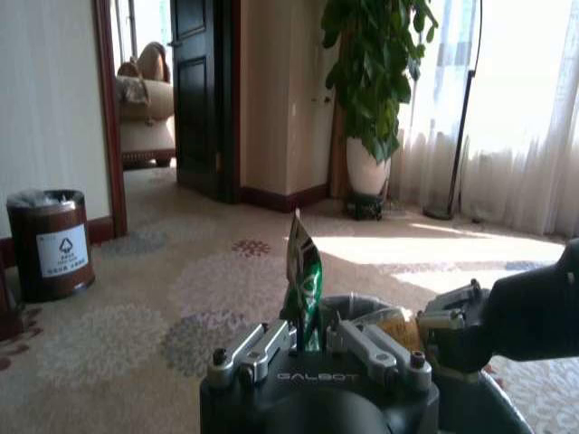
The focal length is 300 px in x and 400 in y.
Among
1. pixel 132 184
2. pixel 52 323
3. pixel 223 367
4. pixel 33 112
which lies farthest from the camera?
pixel 132 184

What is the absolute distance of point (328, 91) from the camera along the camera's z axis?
2.351 metres

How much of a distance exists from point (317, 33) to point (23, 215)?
1848 millimetres

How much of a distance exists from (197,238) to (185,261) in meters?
0.261

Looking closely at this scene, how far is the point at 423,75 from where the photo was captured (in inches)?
91.38

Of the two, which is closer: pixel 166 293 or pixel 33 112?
pixel 166 293

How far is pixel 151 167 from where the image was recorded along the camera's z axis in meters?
3.292

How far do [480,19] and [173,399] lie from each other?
95.76 inches

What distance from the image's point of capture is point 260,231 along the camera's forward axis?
1762 mm

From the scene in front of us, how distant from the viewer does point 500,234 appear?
6.309 feet

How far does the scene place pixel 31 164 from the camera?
1.251 m

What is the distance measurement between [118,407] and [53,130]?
3.574 ft

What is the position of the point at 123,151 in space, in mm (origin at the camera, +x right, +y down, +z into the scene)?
(-1713, -519, 2952)

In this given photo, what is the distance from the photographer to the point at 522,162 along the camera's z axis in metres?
2.018

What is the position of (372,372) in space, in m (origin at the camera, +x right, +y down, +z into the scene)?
(0.034, 0.049, 0.124)

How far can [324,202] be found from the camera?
7.824 ft

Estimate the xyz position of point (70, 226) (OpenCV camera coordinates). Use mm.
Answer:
(-794, 18, 1038)

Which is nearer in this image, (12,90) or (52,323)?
(52,323)

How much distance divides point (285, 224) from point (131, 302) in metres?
0.996

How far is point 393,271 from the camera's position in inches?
54.02

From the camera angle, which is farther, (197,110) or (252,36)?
(197,110)

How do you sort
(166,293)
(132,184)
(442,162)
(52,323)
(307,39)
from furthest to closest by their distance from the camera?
1. (132,184)
2. (442,162)
3. (307,39)
4. (166,293)
5. (52,323)

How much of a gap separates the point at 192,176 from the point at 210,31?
0.895 meters
